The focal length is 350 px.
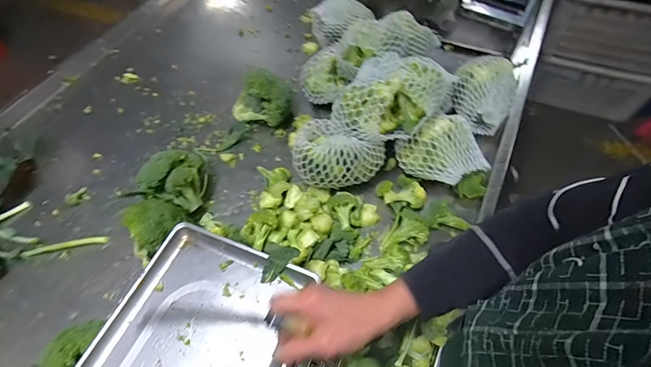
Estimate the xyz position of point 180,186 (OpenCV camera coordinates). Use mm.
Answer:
(-257, 5, 620)

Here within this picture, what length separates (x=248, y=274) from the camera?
0.490 m

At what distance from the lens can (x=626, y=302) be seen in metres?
0.212

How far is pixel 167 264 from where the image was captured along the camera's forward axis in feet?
1.678

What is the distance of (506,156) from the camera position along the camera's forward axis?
0.643 m

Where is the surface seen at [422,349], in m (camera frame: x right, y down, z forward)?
(0.135, 0.230, 0.487)

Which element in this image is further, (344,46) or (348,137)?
(344,46)

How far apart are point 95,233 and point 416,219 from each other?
0.610 meters

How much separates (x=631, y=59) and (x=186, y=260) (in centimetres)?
190.7

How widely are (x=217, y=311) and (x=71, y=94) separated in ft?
2.457

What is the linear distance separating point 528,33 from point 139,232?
89.9 centimetres

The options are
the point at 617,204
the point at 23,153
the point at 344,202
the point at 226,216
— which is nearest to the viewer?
the point at 617,204

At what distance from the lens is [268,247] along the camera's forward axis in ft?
1.985

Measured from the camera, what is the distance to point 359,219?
0.621 m

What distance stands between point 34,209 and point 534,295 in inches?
33.73

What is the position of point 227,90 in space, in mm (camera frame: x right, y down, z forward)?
(-251, -238, 898)

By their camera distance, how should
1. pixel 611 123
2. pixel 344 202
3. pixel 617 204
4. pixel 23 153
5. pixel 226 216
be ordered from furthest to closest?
1. pixel 611 123
2. pixel 23 153
3. pixel 226 216
4. pixel 344 202
5. pixel 617 204

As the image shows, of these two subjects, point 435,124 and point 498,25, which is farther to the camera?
point 498,25

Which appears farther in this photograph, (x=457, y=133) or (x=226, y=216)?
(x=226, y=216)

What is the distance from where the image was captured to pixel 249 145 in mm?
767

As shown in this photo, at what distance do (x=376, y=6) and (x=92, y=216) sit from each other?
0.889 metres

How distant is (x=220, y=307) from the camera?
0.470 meters

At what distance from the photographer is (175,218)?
58.5cm
